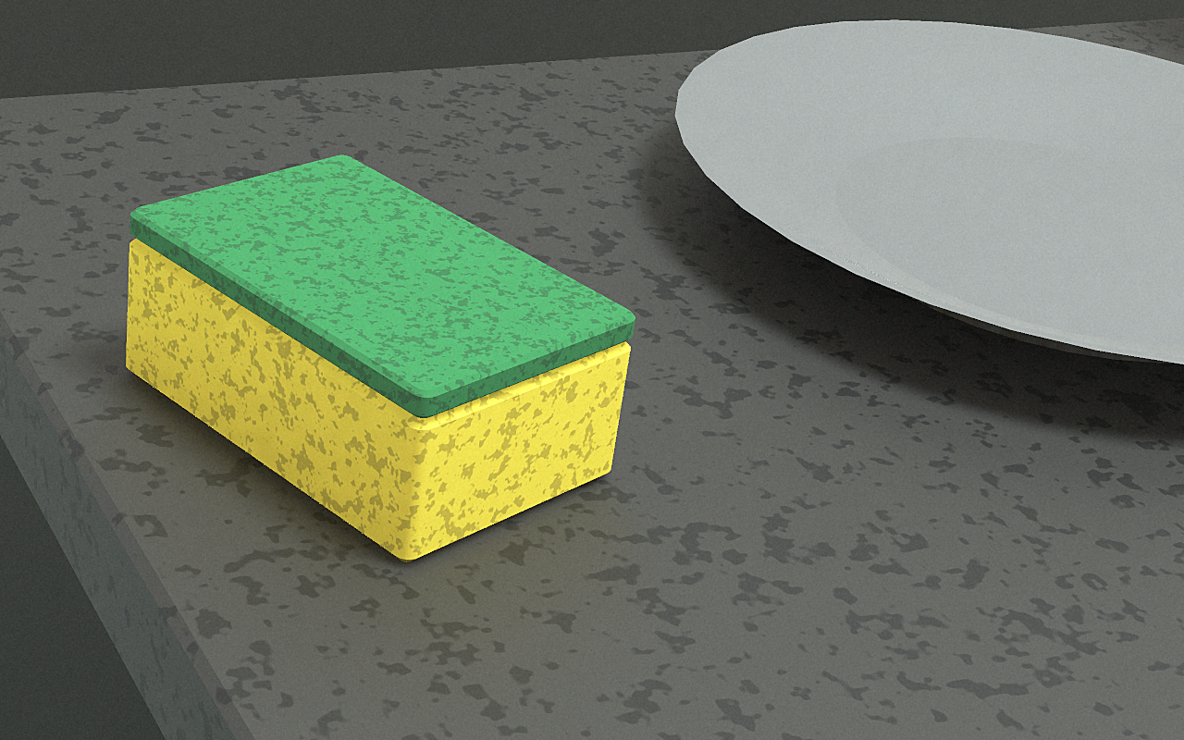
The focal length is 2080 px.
From where the camera is, is the point at (926, 107) the more distant one compared to the sponge at pixel (376, 350)? (Y/N)
=> Y
Say the depth of the point at (946, 671). (in mm)
=> 395 millimeters
Which lies at a shorter distance from the camera: the point at (201, 212) or the point at (665, 79)?
=> the point at (201, 212)
Find the distance between the sponge at pixel (376, 350) and the point at (665, 79). (in mm)
=> 281 millimeters
I'm wondering how far the point at (468, 498) is from the point at (486, 556). (in mm)
=> 13 millimeters
Along the viewing direction, how far away is the point at (468, 498)? (in mm)
=> 405 millimeters
How far back is the point at (586, 266) relative to the point at (486, 556), as seen by the camera? (in mm)
=> 119 millimeters
